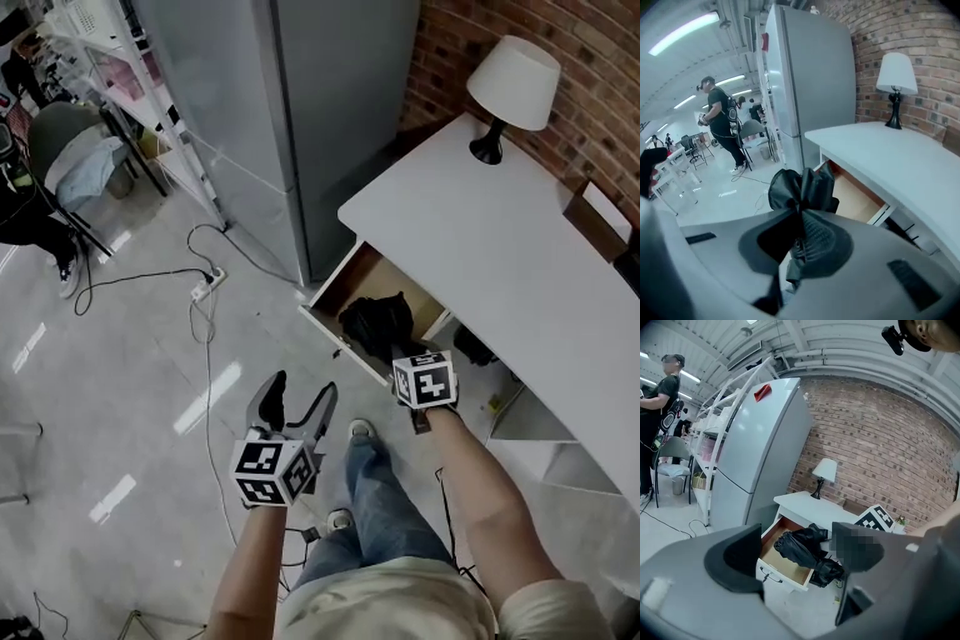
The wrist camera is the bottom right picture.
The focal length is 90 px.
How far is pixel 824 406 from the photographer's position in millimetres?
1007

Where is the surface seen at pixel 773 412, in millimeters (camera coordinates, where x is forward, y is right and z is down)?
(496, -160, -416)

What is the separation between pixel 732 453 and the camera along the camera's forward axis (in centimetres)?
60.7

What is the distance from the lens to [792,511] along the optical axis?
1.412 feet

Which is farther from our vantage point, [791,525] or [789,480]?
[789,480]

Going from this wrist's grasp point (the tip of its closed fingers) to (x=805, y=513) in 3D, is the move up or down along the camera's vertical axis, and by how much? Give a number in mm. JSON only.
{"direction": "down", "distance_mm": 114}

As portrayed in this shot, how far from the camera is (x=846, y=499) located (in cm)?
88.6

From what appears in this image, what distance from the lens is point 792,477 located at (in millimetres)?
1107

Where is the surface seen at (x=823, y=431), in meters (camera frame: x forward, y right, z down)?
(1.001, 0.269, -0.560)

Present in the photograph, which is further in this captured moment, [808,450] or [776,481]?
[808,450]

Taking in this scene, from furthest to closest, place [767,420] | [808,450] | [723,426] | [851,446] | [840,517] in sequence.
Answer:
1. [808,450]
2. [851,446]
3. [723,426]
4. [840,517]
5. [767,420]

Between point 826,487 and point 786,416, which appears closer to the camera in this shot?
point 786,416

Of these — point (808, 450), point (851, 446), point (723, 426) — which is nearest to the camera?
point (723, 426)

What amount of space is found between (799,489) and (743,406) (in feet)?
3.248

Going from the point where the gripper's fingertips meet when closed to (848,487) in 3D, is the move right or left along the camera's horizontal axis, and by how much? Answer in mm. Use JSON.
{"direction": "right", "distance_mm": 472}

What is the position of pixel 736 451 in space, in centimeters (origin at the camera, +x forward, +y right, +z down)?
(59.0, -45.5, -20.3)

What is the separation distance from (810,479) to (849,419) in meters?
0.838

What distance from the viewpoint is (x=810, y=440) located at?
104.9 centimetres

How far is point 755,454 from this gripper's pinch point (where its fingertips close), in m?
0.535

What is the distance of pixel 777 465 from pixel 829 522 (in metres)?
0.529

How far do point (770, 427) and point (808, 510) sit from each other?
52.7 cm

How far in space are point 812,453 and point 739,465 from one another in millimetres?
742

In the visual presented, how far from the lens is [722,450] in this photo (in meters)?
0.670

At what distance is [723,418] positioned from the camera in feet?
2.242

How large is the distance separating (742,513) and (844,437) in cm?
116.8

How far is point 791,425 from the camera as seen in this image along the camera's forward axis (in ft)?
2.112

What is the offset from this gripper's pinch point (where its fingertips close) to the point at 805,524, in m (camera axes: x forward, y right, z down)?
(0.355, 0.021, 0.178)
